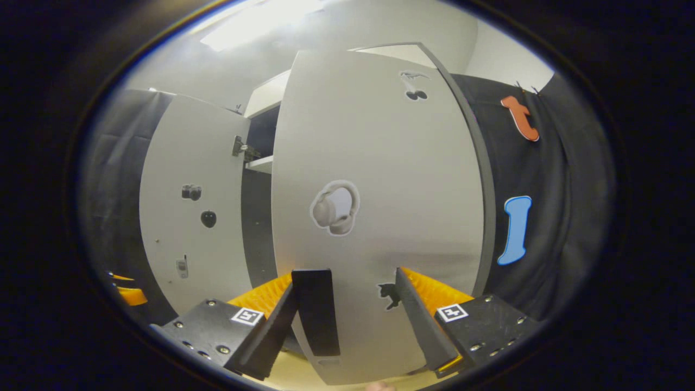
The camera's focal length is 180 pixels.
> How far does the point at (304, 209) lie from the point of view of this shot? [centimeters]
About 18.4 centimeters
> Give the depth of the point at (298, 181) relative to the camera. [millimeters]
About 188 millimeters
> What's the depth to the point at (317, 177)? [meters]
About 0.187 meters
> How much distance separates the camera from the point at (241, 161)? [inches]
About 13.9 inches
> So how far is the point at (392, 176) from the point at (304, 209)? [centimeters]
About 10.3 centimeters
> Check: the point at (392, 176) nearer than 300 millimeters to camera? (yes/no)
Yes
